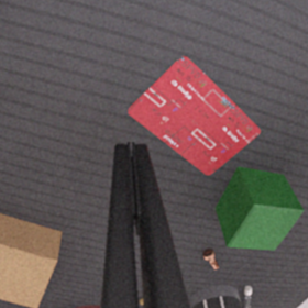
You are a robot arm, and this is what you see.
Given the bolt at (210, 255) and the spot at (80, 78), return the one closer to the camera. The spot at (80, 78)
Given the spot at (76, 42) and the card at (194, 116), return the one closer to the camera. The spot at (76, 42)
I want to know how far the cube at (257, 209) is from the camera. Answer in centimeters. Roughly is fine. 23 centimeters
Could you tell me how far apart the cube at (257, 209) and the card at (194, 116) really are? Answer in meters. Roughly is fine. 0.08 meters
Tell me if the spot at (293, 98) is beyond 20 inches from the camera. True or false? False
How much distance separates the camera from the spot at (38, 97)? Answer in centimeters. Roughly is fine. 21 centimeters
